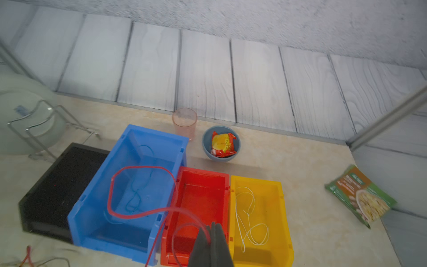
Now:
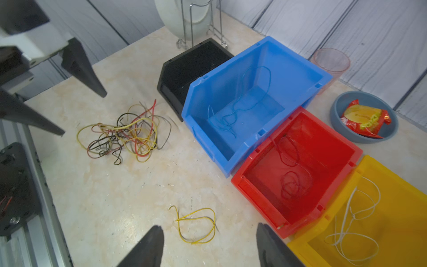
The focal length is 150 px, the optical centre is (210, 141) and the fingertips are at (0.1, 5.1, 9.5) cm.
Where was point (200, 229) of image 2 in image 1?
out of view
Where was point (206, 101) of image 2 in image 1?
[98, 210]
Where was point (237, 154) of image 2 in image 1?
[152, 240]
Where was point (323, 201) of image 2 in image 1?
[224, 229]
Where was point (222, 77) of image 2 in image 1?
[103, 182]
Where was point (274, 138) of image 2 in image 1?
[174, 205]
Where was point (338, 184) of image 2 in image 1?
[226, 209]
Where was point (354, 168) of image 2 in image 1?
[229, 190]
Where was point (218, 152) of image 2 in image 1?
[135, 252]
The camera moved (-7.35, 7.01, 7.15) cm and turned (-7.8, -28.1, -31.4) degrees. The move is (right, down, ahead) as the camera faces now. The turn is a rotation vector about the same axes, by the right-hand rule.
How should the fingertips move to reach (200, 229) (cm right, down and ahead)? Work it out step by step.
Match in image 1: out of view, so can't triangulate
Depth ~ 27.5 cm
Right of the camera ~ -1.8 cm
Down from the camera ~ 14.9 cm
Offset = (right, down, depth) - fingertips = (-1.8, 14.9, 27.5) - (0.1, 5.1, 9.5) = (-1.9, 9.8, 18.0) cm
Would closing now pinch that exact spot? no
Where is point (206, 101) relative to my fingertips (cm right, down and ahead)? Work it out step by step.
Match in image 1: (98, 210)
Lens distortion: small, but non-square pixels can throw off triangulation
Depth ~ 31.6 cm
Right of the camera ~ -0.8 cm
Down from the camera ~ -8.0 cm
Offset = (right, down, depth) - fingertips = (-0.8, -8.0, 31.6) - (0.1, 5.1, 9.5) = (-0.9, -13.1, 22.1) cm
Would closing now pinch that exact spot? no
